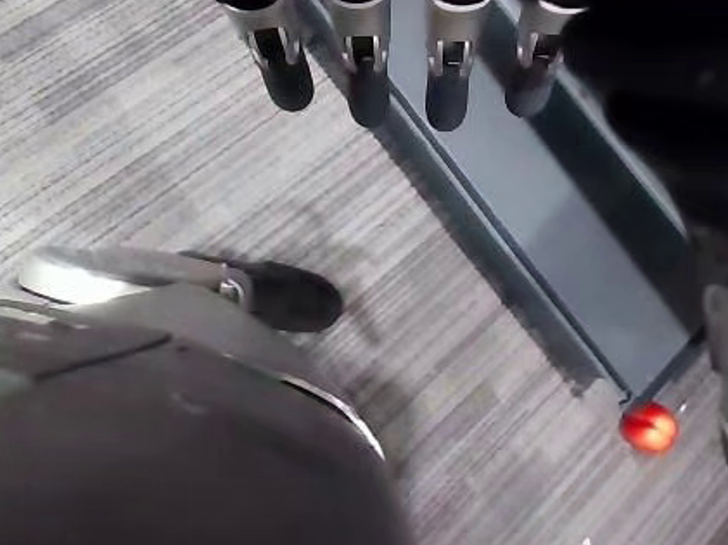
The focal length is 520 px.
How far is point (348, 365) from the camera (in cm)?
56.6
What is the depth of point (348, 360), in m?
0.567
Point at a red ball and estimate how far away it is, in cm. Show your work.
Position in the image: (649, 428)
Opposite edges: (632, 446), (668, 410)
Apparent span = √((668 - 632)² + (446 - 410)²) = 51 px
Real span ≈ 5.7 cm
Depth = focal length × real span / apparent span = 520 × 5.7 / 51 = 58.1 cm
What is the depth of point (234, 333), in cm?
25.1
